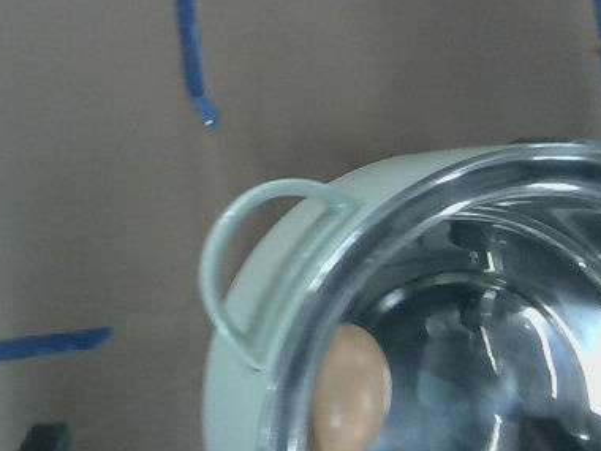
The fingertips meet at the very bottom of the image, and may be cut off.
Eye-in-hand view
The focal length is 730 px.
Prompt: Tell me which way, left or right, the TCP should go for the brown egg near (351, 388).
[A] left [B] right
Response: [B]

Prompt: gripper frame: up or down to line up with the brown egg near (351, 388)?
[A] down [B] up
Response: [A]

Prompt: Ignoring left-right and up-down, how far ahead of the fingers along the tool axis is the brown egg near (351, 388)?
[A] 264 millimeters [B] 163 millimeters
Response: [B]

